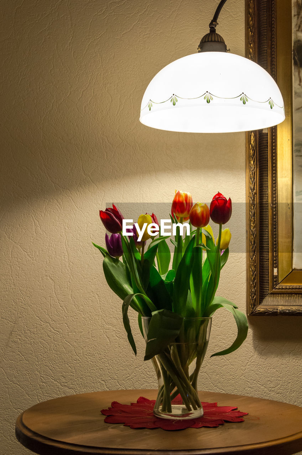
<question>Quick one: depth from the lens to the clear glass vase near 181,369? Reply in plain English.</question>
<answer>From where the picture was taken, the clear glass vase near 181,369 is about 4.1 feet away.</answer>
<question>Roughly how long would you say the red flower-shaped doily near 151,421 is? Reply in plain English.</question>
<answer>Judging from the image, the red flower-shaped doily near 151,421 is about 0.9 feet long.</answer>
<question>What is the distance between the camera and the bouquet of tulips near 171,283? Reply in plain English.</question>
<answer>Looking through the camera, the bouquet of tulips near 171,283 is about 4.3 feet away.</answer>
